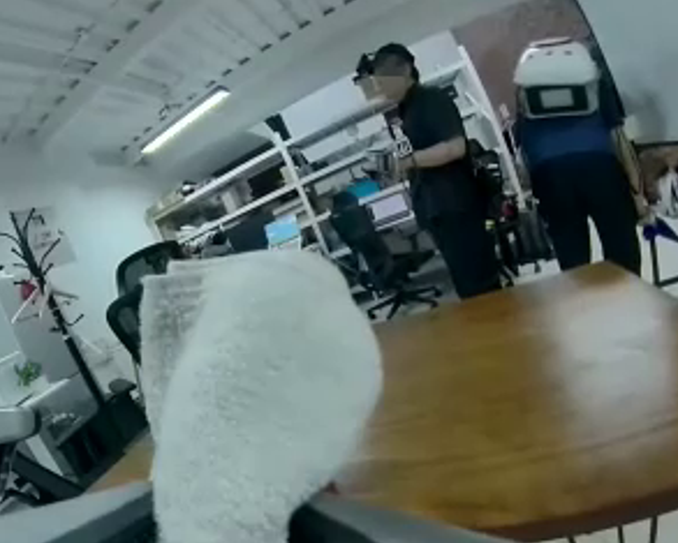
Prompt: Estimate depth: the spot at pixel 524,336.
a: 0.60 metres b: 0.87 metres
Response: a

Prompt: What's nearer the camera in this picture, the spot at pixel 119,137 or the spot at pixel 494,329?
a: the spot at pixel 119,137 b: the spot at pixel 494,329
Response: b

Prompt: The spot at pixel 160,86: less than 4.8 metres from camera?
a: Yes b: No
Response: a

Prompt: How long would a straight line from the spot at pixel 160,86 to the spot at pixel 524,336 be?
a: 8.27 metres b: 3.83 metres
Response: b

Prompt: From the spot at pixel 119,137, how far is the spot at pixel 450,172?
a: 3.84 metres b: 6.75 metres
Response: a

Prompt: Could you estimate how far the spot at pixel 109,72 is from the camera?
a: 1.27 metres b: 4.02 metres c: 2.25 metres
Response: c

